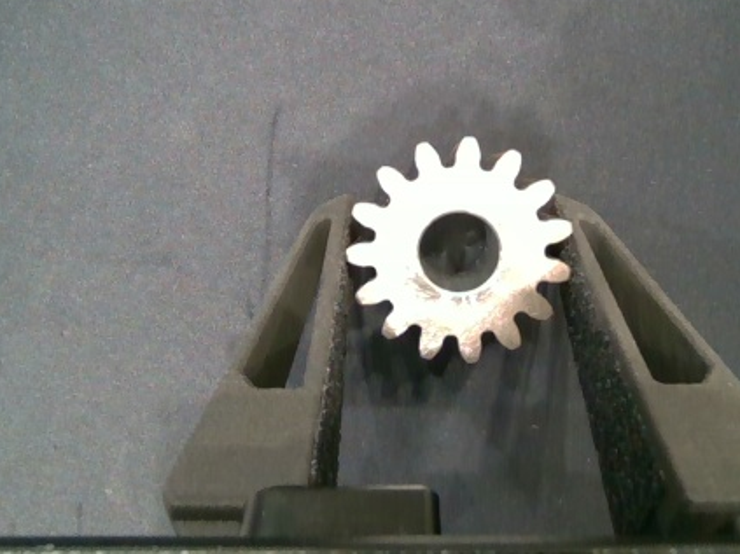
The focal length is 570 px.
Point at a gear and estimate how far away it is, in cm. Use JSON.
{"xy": [457, 259], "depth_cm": 11.9}
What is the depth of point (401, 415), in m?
0.135
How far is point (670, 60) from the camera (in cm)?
12.2
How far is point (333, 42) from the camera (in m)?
0.126
